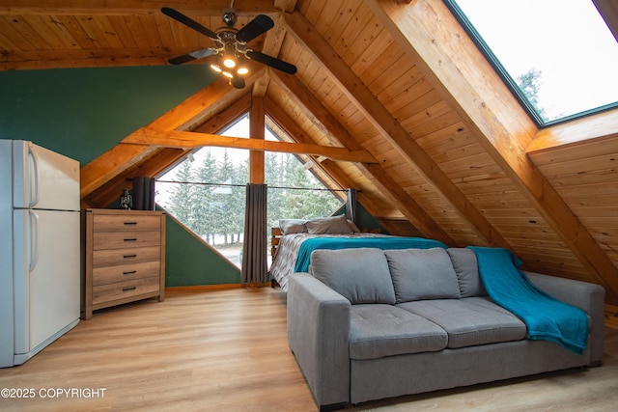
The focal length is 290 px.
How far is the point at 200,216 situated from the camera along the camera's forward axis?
409 centimetres

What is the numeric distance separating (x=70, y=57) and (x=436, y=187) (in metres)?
3.71

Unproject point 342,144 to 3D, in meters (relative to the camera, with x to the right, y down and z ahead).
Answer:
(0.41, -0.76, 3.53)

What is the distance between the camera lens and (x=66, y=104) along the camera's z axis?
8.63ft

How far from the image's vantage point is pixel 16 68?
98.3 inches

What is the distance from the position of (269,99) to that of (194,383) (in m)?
3.72

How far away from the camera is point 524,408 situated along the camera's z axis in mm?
1523

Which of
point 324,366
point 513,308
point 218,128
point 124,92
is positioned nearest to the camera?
point 324,366

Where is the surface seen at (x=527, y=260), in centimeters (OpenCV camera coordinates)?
(236, 59, 309)

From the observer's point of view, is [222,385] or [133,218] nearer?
[222,385]

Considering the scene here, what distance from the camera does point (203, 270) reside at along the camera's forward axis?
3.94m

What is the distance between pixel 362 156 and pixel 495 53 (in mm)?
1740

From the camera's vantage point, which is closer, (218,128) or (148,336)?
(148,336)

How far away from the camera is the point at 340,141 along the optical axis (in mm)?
3508

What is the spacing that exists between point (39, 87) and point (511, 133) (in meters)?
3.94

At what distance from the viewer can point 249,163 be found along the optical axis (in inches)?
166

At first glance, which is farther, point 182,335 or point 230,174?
point 230,174

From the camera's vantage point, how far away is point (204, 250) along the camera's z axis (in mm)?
3969

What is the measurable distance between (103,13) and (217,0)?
80 centimetres

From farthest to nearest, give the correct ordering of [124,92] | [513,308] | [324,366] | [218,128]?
[218,128]
[124,92]
[513,308]
[324,366]

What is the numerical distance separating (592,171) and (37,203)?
12.4 ft

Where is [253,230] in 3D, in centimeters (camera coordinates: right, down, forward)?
(-78, 34, 402)

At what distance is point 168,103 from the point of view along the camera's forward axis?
2.94 metres
